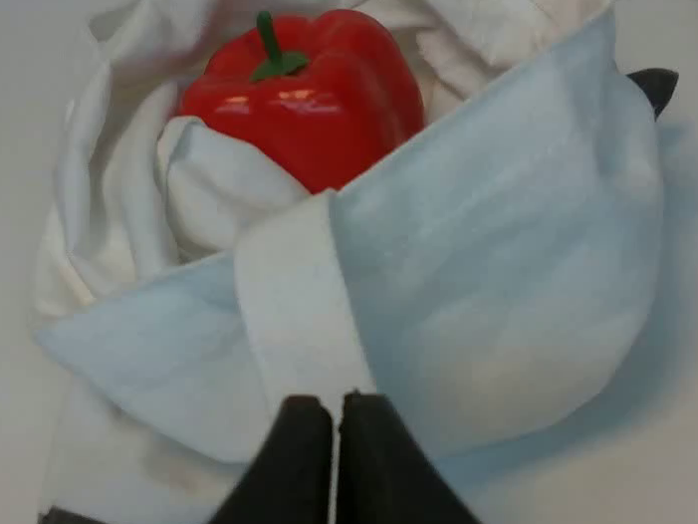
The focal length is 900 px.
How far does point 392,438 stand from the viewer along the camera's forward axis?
101 millimetres

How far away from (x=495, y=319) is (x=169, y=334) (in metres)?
0.083

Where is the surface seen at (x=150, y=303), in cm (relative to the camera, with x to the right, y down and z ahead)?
(-4.8, 1.0, 21.8)

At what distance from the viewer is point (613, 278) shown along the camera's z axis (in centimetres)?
23.8

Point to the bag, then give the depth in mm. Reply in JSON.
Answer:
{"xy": [493, 266], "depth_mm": 227}

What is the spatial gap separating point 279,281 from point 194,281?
26 millimetres

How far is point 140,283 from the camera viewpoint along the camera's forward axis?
0.218m

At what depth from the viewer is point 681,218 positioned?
337 mm

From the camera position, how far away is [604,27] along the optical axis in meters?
0.227

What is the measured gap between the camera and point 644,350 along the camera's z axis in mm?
293

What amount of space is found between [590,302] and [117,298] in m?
0.121

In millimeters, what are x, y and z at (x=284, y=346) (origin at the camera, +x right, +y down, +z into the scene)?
(-14, 18, 195)

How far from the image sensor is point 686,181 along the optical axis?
1.155ft

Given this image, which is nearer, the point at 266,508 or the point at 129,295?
the point at 266,508

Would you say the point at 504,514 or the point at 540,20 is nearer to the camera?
the point at 504,514

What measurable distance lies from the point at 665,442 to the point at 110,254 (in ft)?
0.564

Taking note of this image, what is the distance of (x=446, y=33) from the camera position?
32.5cm

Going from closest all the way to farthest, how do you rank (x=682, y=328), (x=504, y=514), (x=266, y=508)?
(x=266, y=508), (x=504, y=514), (x=682, y=328)
